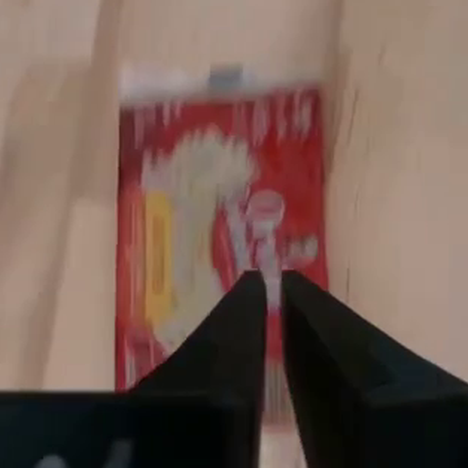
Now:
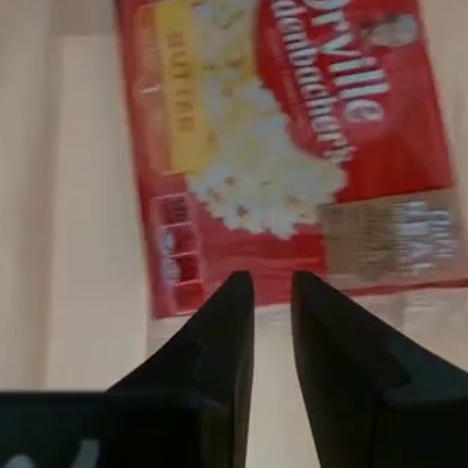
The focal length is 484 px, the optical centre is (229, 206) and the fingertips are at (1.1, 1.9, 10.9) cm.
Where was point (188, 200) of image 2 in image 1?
[150, 340]
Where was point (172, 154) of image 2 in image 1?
[145, 307]
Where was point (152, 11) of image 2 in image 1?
[144, 204]
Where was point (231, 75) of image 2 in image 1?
[193, 259]
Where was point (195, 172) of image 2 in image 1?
[159, 321]
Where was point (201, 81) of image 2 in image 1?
[173, 257]
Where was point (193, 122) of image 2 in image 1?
[164, 286]
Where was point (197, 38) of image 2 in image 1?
[173, 230]
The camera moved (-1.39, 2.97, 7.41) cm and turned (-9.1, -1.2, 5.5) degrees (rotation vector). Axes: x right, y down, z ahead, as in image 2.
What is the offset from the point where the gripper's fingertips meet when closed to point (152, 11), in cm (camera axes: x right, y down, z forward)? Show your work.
Same point in image 1: (144, 204)
Lens distortion: small
With the camera's turn undone = (144, 204) rotated by (9.1, 1.2, -5.5) degrees = (150, 134)
Disparity in y = 134 - 11 = 123 px
Pixels from centre = 134 - 206 = -72 px
Depth = (focal length · move down - pixels from centre · move ahead) / disparity = (484 · 2.97 - (-72) · 7.41) / 123 = (1437.48 - (-533.52)) / 123 = 1971 / 123 = 16.0 cm
Right of the camera = (x - centre x) · depth / focal length = (152 - 229) · 16.0 / 484 = -2.5 cm
Down from the camera = (y - centre y) · depth / focal length = (11 - 206) · 16.0 / 484 = -6.4 cm
Offset = (right, down, depth) - fingertips = (-2.5, -6.4, 16.0) - (1.1, 1.9, 10.9) = (-3.6, -8.3, 5.1) cm
Between the fingers? no
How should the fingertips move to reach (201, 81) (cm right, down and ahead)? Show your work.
Same point in image 1: (173, 257)
Lens distortion: small
With the camera's turn undone = (173, 257) rotated by (9.1, 1.2, -5.5) degrees = (185, 185)
Disparity in y = 185 - 81 = 104 px
Pixels from centre = 185 - 206 = -21 px
Depth = (focal length · move down - pixels from centre · move ahead) / disparity = (484 · 2.97 - (-21) · 7.41) / 104 = (1437.48 - (-155.61)) / 104 = 1593.09 / 104 = 15.3 cm
Right of the camera = (x - centre x) · depth / focal length = (201 - 229) · 15.3 / 484 = -0.9 cm
Down from the camera = (y - centre y) · depth / focal length = (81 - 206) · 15.3 / 484 = -4.0 cm
Offset = (right, down, depth) - fingertips = (-0.9, -4.0, 15.3) - (1.1, 1.9, 10.9) = (-2.0, -5.9, 4.4) cm
Between the fingers? no
